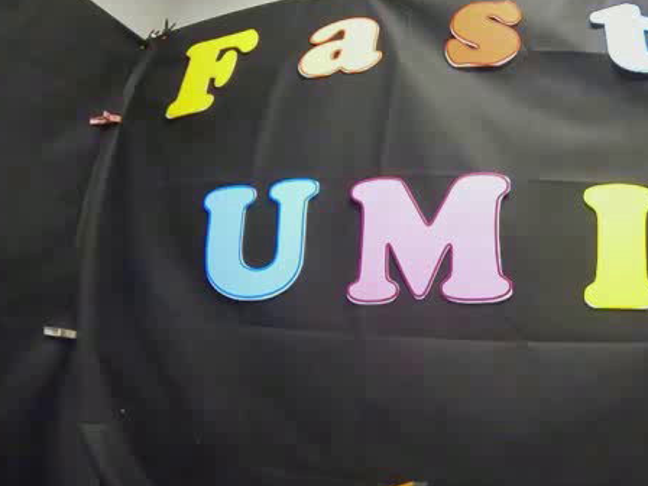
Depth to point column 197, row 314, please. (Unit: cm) approximately 121.4 centimeters
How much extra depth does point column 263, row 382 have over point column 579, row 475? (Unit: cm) approximately 32.5 centimeters
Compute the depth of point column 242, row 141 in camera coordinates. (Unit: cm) approximately 126.0 centimeters
